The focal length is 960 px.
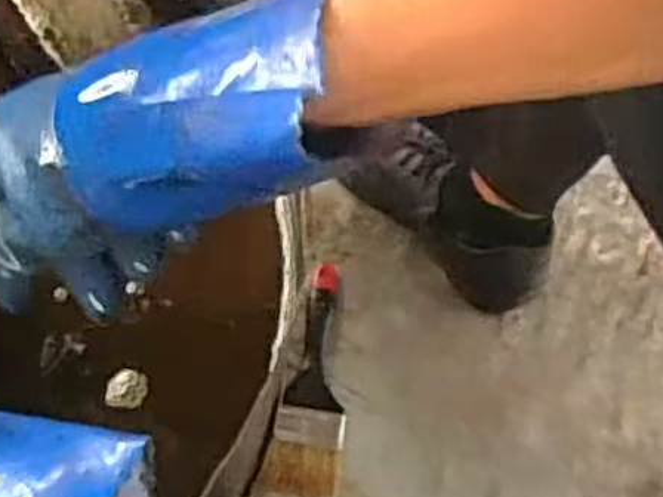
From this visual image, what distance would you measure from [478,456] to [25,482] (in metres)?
0.581

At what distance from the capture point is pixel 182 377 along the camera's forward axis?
79.5cm

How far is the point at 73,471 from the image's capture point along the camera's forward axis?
314mm

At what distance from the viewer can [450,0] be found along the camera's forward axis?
0.317m

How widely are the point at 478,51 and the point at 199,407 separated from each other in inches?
21.00

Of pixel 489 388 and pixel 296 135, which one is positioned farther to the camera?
pixel 489 388

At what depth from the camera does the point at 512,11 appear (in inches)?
12.53

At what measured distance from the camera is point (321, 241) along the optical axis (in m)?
0.881

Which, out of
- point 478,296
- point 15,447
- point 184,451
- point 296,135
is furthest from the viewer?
point 478,296

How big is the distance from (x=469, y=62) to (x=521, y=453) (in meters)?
0.578

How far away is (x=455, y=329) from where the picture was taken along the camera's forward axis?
34.80 inches

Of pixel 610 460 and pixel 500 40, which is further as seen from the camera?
pixel 610 460

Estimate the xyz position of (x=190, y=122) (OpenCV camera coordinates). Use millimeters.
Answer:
(-46, -41, 311)

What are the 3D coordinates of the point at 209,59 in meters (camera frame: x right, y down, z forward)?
(-0.042, -0.065, 0.329)

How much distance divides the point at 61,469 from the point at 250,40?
0.519 ft

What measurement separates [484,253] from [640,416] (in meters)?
0.207

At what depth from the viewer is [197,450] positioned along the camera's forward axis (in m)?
0.788

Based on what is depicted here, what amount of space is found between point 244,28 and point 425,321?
579mm

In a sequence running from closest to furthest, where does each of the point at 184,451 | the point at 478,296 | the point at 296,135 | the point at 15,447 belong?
the point at 296,135 → the point at 15,447 → the point at 184,451 → the point at 478,296

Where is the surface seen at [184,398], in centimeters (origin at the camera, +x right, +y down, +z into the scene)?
(-12.3, 12.6, 79.2)

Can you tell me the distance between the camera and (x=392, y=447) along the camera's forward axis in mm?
822

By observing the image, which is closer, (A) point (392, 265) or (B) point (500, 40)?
(B) point (500, 40)

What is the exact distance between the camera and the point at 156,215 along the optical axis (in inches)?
13.67
